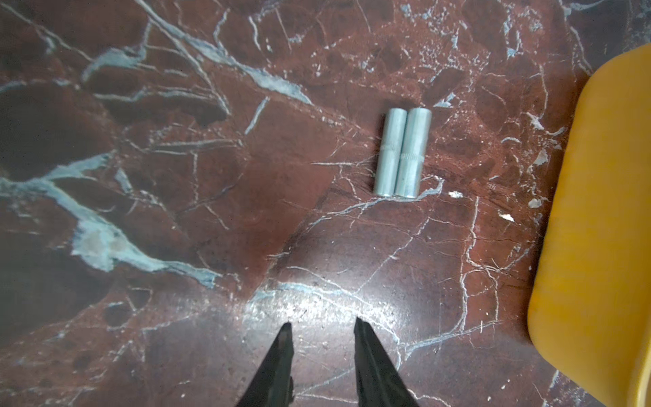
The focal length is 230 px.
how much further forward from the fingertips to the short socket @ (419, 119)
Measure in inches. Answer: That'd be 2.8 in.
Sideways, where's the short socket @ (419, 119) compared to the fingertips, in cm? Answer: For the short socket @ (419, 119): 5.3 cm to the right.
